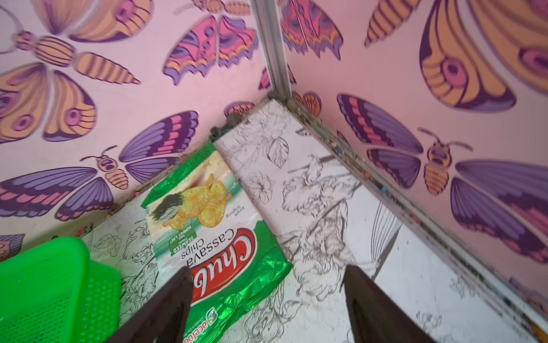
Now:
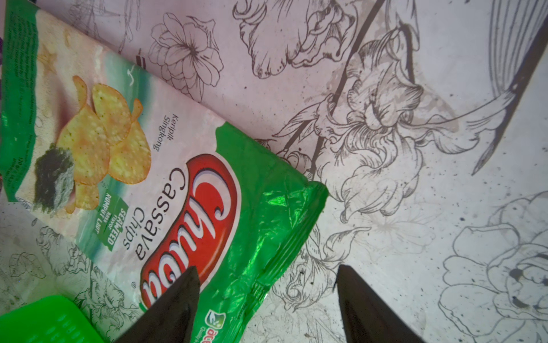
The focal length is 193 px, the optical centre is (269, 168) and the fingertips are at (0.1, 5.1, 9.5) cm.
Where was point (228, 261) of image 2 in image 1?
[235, 283]
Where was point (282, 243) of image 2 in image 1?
[264, 287]
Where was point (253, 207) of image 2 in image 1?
[259, 260]
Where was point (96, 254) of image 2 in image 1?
[161, 254]
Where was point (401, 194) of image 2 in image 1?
[327, 291]
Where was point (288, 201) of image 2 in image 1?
[275, 265]
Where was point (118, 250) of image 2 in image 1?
[176, 257]
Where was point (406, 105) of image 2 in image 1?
[337, 248]
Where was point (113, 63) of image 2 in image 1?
[231, 177]
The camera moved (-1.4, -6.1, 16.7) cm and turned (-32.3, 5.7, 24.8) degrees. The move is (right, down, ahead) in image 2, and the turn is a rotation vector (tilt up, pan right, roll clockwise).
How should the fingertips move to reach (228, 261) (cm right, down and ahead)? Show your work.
Match in image 1: (235, 283)
Lens distortion: small
Corrected for the turn = (235, 283) rotated by (32.3, -5.7, -24.8) degrees = (245, 173)
Shift in y = 173 - 261 = -88 px
Pixels from centre = 173 - 168 = 5 px
Depth = (focal length * move down - pixels from centre * move ahead) / shift = (193 * (-6.1) - 5 * 16.7) / (-88) = (-1177.3 - 83.5) / (-88) = -1260.8 / (-88) = 14.3 cm
Right of the camera: about -3.0 cm
Down from the camera: about 6.5 cm
From the fingertips = (right, down, depth) - fingertips = (-3.0, 6.5, 14.3) - (0.1, 5.1, 9.5) = (-3.1, 1.4, 4.8) cm
Between the fingers? no
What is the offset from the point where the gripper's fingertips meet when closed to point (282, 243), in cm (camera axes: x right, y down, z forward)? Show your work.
Match in image 1: (264, 287)
Lens distortion: small, but non-square pixels can throw off triangulation
Estimated depth: about 12.9 cm
Right of the camera: about 0.9 cm
Down from the camera: about 4.7 cm
From the fingertips = (right, down, depth) - fingertips = (0.9, 4.7, 12.9) - (0.1, 5.1, 9.5) = (0.8, -0.4, 3.4) cm
Between the fingers? no
